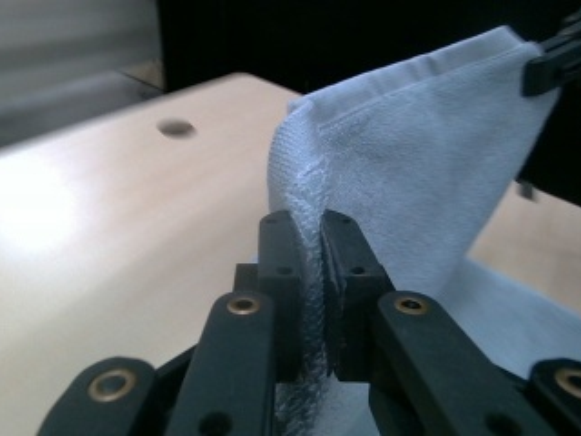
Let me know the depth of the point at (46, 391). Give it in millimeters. 248 mm.
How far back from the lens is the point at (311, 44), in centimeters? 126.6 cm.
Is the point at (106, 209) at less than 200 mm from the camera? No.
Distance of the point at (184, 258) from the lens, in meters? 0.358 m.
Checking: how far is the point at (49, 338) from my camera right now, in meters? 0.276 m.
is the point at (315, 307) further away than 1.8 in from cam Yes.
